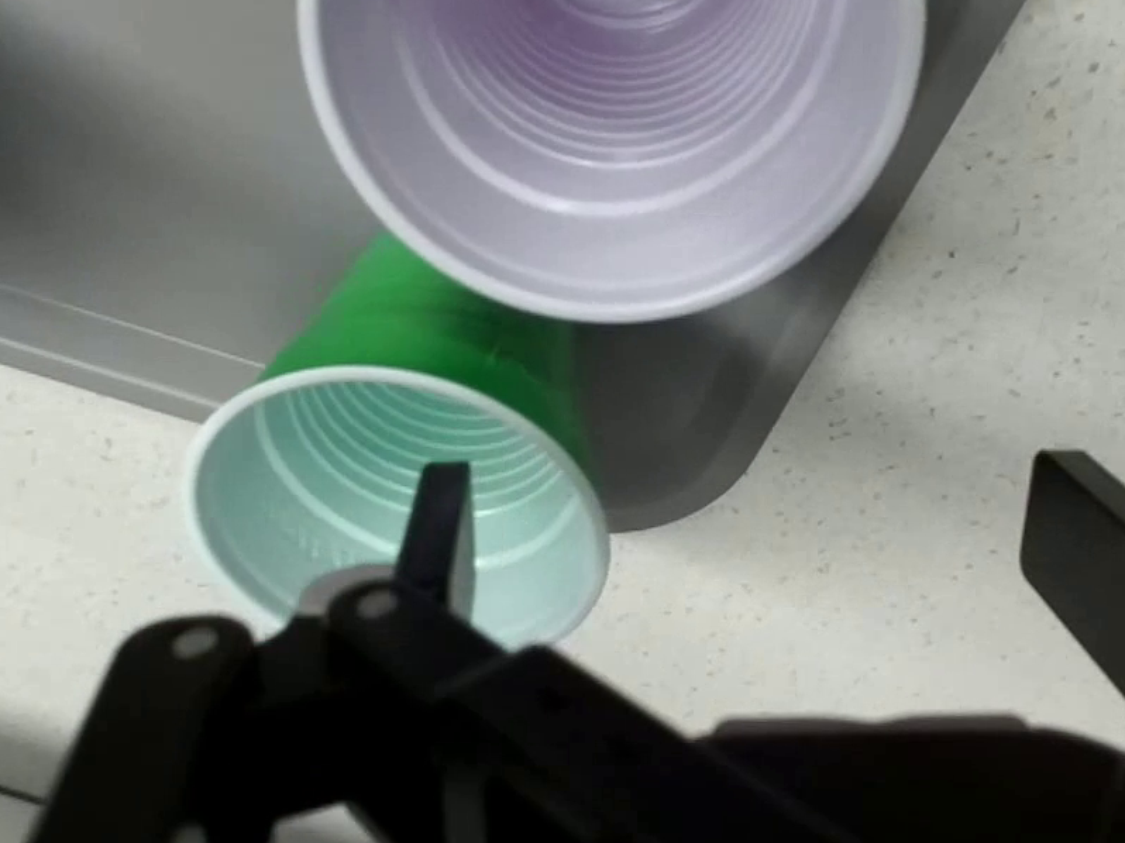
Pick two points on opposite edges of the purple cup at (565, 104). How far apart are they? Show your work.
Physical span ≈ 9.1 cm
Edge pixels: (315, 104), (908, 104)
Span in the image = 908 - 315 = 593 px
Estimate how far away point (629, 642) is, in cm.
42.2
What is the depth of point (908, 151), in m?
0.274
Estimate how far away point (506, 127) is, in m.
0.203
